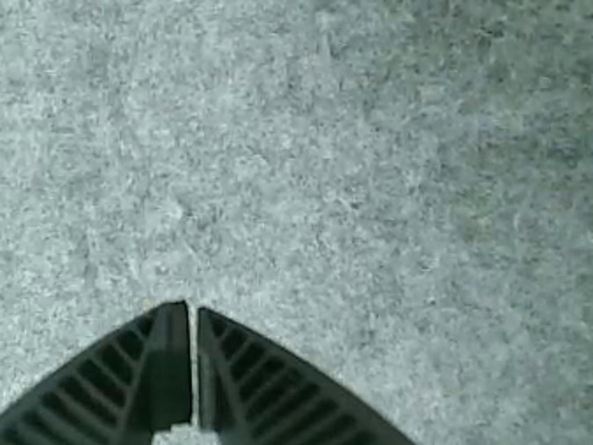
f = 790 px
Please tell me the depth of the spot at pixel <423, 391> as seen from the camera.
roughly 26.7 cm
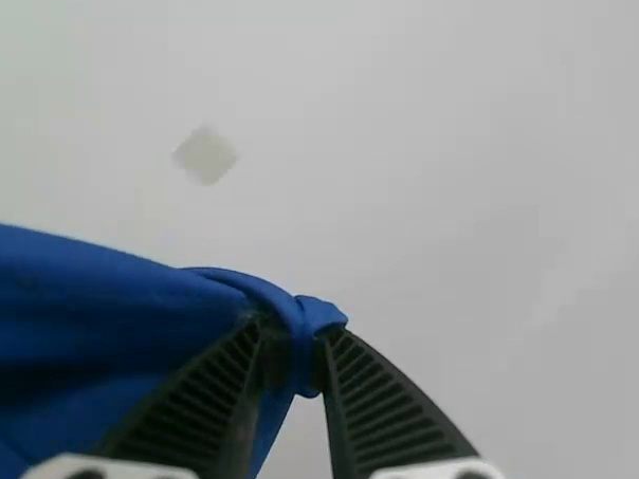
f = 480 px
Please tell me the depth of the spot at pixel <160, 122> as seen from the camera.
roughly 47.9 cm
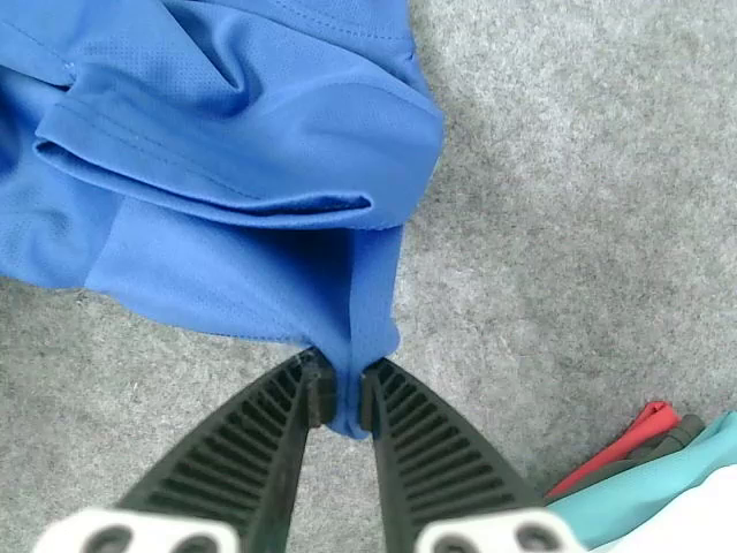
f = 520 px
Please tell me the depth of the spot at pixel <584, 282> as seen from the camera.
roughly 27.6 cm
